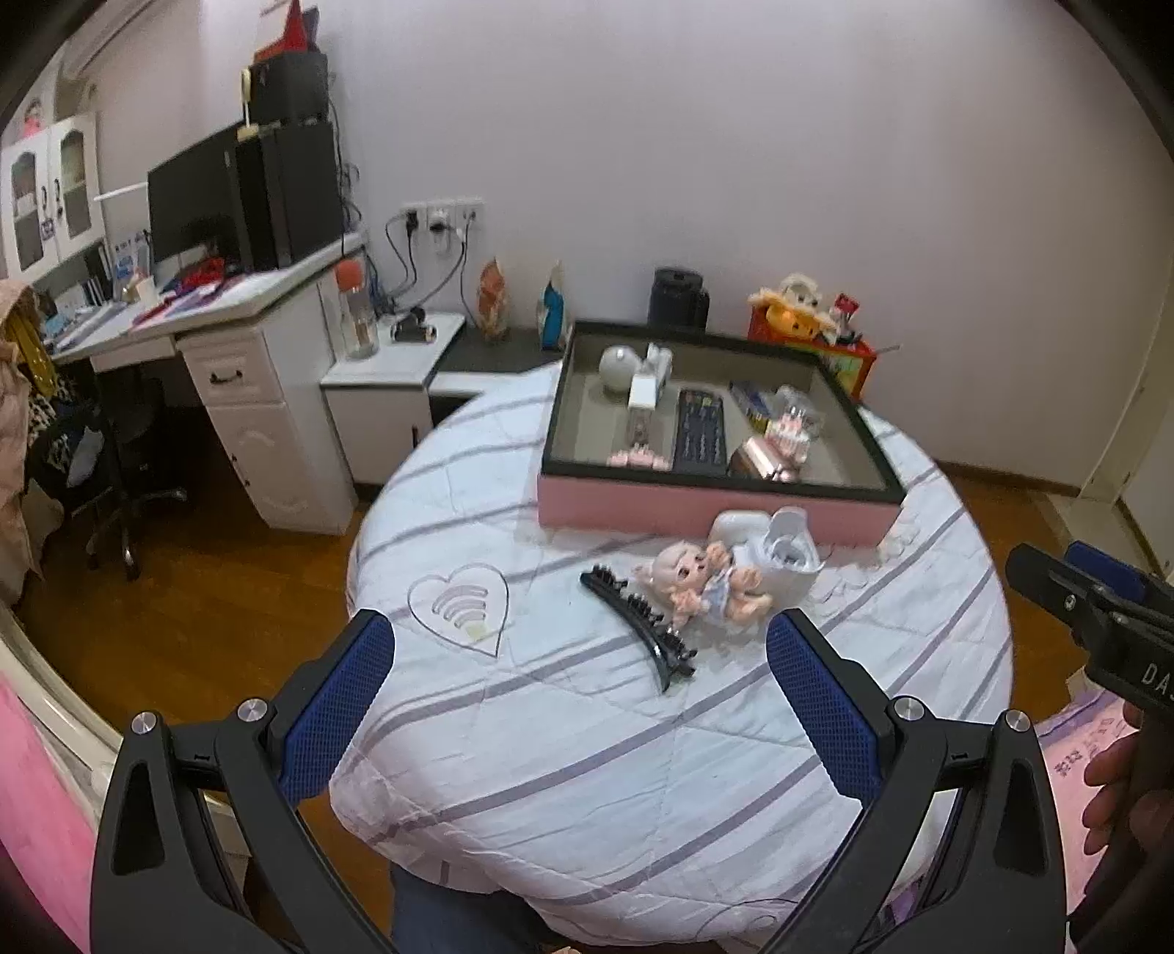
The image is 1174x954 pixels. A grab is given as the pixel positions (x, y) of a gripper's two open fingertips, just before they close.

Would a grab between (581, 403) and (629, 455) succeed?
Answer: No

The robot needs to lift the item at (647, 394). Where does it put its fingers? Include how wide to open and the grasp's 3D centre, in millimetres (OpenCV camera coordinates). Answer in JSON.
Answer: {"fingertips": [[616, 417], [662, 423]], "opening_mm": 42, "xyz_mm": [56, -56, 403]}

